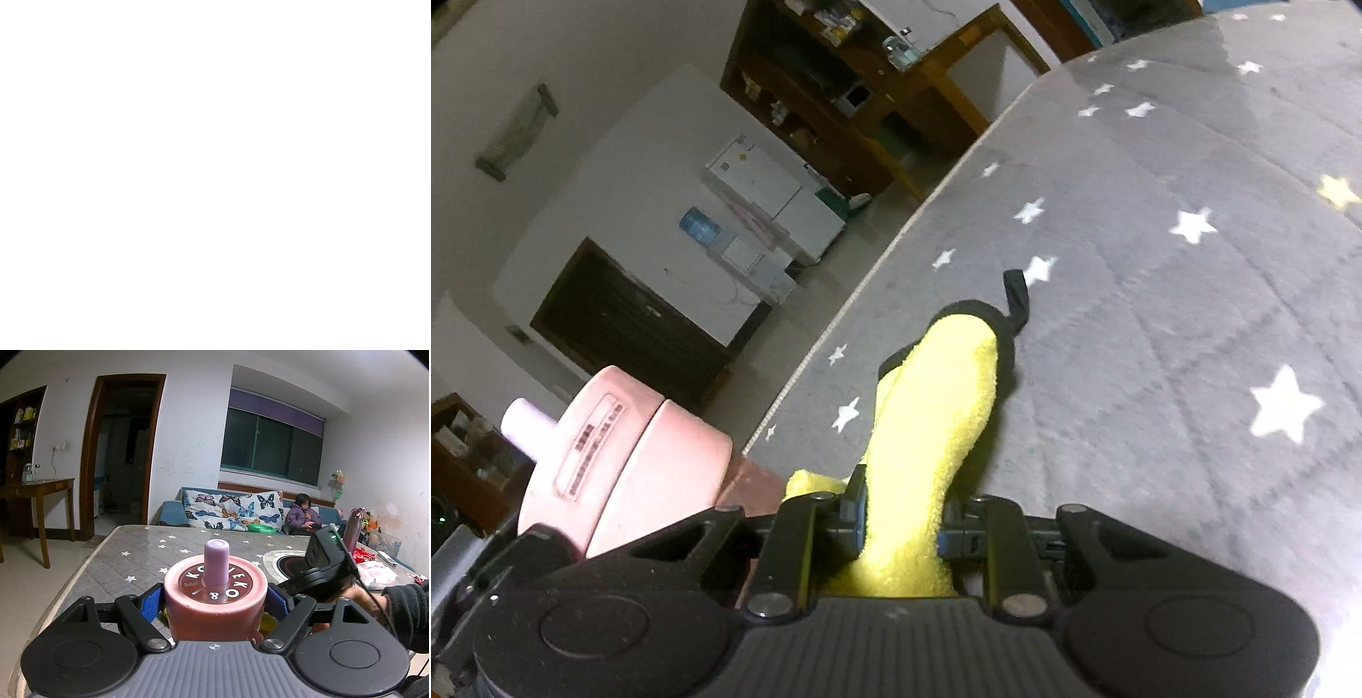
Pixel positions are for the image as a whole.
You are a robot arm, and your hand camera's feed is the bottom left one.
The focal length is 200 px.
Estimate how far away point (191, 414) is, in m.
1.871
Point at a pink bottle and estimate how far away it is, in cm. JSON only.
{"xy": [352, 527], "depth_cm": 56.2}
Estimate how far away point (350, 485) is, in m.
2.429
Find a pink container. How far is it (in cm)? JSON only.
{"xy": [215, 604], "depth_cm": 9.7}
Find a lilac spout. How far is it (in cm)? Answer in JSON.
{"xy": [216, 563], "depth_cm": 10.5}
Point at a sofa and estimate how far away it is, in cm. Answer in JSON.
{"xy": [228, 511], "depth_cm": 203.8}
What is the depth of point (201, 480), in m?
2.154
